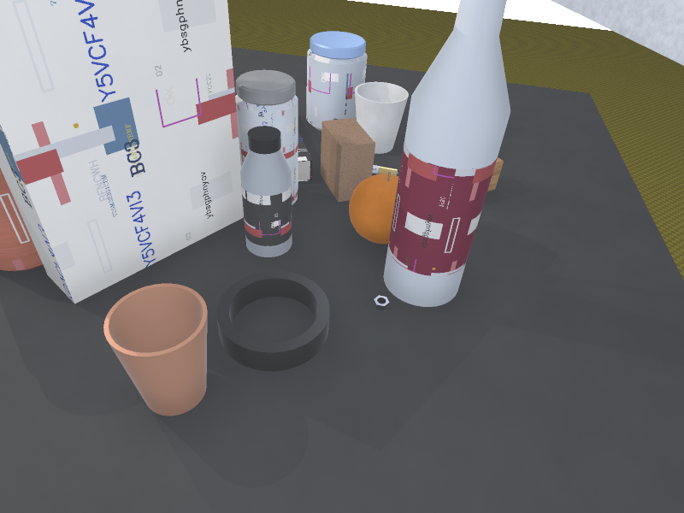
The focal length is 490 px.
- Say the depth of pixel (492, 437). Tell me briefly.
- I'd estimate 370 millimeters.
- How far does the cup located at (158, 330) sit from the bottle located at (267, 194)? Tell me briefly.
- I'd say 160 millimeters.
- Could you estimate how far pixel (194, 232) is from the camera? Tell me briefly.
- Depth: 515 millimeters.
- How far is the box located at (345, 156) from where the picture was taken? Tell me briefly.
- 558 millimeters, roughly.
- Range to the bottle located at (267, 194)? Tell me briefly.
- That's 462 millimeters.
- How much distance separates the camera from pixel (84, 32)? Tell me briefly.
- Its depth is about 345 millimeters.
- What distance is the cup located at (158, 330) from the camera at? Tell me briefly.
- I'd say 373 millimeters.
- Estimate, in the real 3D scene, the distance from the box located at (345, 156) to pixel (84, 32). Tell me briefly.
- ~286 millimeters
